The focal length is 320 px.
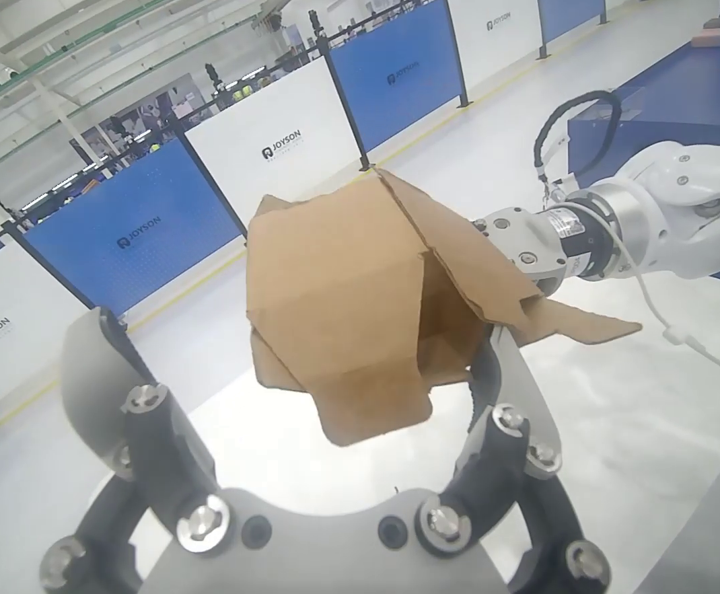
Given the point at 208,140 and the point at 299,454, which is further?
the point at 208,140

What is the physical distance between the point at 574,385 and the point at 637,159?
0.881ft

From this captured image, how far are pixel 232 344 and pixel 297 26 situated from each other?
5559 millimetres

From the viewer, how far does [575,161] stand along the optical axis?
0.674m

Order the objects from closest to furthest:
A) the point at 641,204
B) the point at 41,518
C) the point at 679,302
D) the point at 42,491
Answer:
the point at 641,204 < the point at 679,302 < the point at 41,518 < the point at 42,491

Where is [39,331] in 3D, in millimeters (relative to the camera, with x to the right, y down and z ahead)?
(-2813, 300, 2462)

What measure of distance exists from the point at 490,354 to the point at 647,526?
34.6 cm

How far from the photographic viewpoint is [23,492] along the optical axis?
5.283ft

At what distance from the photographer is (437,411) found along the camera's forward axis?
45.2 centimetres

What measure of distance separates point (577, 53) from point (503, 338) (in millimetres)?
5172

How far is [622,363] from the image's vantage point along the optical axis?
1.356 feet

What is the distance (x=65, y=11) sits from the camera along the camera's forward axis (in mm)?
3512

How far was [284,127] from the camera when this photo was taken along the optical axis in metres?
2.995

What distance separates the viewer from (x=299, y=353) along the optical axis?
10.9cm

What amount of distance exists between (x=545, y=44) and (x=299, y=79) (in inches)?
124.63

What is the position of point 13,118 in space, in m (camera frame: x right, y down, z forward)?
(-4.197, -2.209, 3.316)

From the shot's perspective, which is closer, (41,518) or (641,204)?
(641,204)

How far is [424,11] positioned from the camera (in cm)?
311.4

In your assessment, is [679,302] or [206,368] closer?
[679,302]

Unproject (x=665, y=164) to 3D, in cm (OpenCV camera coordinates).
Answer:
(23.2, -10.0, 24.9)

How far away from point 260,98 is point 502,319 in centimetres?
333.4

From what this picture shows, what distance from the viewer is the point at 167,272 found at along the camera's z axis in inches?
115.95

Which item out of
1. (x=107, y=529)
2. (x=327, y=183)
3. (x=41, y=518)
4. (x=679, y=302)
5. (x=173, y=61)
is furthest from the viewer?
(x=173, y=61)
